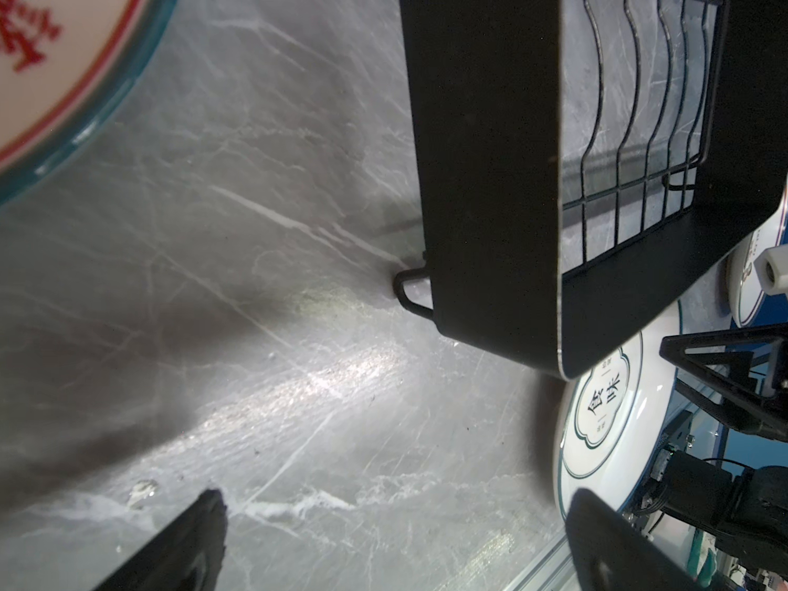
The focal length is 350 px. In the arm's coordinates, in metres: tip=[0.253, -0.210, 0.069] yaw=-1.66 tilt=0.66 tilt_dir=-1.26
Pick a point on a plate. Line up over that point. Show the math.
Plate: at (613, 408)
Spot straight below the gripper: (309, 418)
Gap right in the image: about 0.273 m
Gap up in the image: about -0.078 m (measured in the arm's xy plane; from this camera angle, the point appears above the landing spot)
Image right, in the arm's axes = (cos(yaw), sin(yaw)) = (cos(-1.66), sin(-1.66)) = (-0.089, -0.996)
Image up, in the arm's axes = (-sin(yaw), cos(yaw)) = (0.996, -0.089)
Move = gap right * image right + gap up * image up = 0.273 * (-0.089, -0.996) + (-0.078) * (0.996, -0.089) = (-0.102, -0.265) m
New position = tip + move = (0.253, -0.210) + (-0.102, -0.265) = (0.151, -0.475) m
Distance to move = sqrt((-0.102)^2 + (-0.265)^2) = 0.284 m
Lined up to begin with (within 0.02 m)? 0.284 >= 0.02, so no
